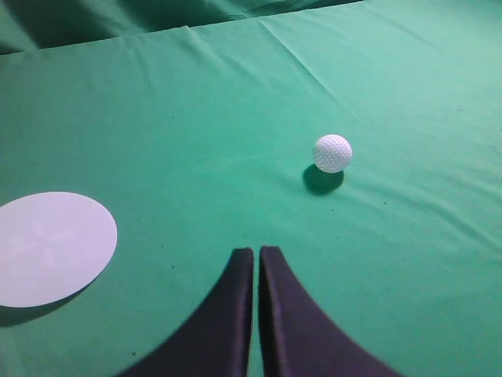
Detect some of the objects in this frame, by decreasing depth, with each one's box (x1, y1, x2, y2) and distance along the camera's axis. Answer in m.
white golf ball: [313, 134, 352, 174], 0.379 m
white round plate: [0, 192, 117, 308], 0.331 m

